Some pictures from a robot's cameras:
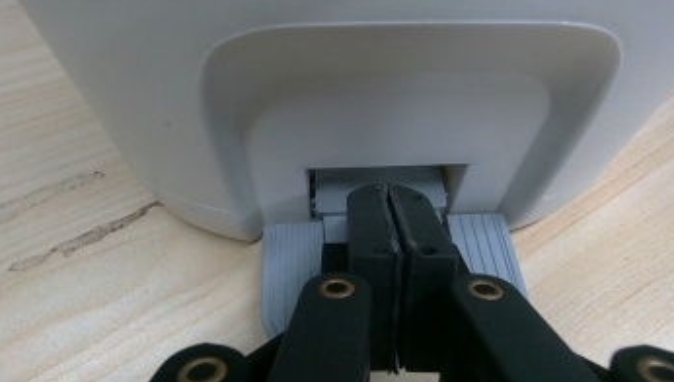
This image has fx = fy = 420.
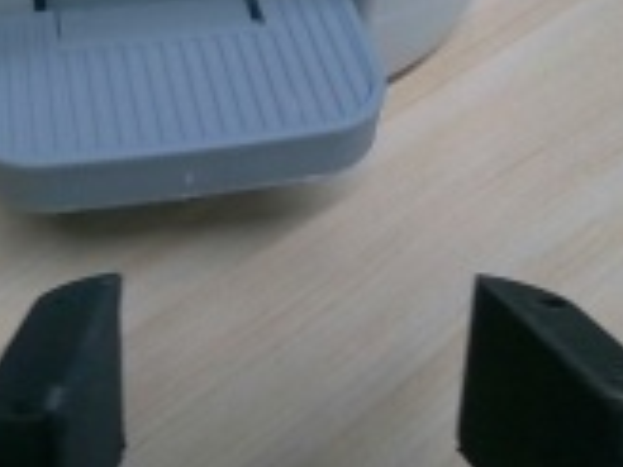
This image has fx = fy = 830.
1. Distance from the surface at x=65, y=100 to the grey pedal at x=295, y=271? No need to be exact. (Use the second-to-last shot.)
Around 130 millimetres.
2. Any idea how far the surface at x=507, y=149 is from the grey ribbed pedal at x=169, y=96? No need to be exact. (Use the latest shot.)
I'd say 77 millimetres.
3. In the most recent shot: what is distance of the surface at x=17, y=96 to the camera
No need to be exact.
Around 126 millimetres.
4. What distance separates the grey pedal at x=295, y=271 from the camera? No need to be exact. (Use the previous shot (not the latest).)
The grey pedal at x=295, y=271 sits about 96 millimetres away.
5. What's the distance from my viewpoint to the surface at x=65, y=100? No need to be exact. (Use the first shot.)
About 165 millimetres from the camera.
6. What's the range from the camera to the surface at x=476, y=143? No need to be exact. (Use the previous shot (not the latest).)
Estimated at 97 millimetres.
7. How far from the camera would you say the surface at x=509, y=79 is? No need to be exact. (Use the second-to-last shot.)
About 79 millimetres.
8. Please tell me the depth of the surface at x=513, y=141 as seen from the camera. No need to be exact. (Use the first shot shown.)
The depth is 97 millimetres.
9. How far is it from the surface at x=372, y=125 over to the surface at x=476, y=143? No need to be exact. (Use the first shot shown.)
I'd say 25 millimetres.
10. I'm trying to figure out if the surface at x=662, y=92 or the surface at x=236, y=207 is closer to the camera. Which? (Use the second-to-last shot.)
The surface at x=662, y=92 is in front.
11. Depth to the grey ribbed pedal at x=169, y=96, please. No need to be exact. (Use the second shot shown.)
Looks like 130 millimetres.
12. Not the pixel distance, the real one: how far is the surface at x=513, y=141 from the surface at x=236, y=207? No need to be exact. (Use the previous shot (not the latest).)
About 68 millimetres.
